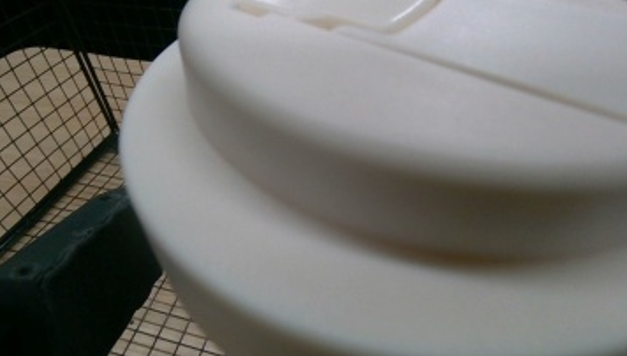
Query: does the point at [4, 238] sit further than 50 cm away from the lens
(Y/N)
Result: N.
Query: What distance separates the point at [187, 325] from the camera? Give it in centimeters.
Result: 21.2 cm.
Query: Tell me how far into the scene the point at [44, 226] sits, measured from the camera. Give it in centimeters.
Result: 26.6 cm.
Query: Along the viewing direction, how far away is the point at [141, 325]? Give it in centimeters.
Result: 21.2 cm.
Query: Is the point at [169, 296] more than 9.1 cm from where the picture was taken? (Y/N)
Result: Y.
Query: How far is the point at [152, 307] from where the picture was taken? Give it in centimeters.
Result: 21.9 cm.
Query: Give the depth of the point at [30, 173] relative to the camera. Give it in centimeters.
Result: 30.9 cm.
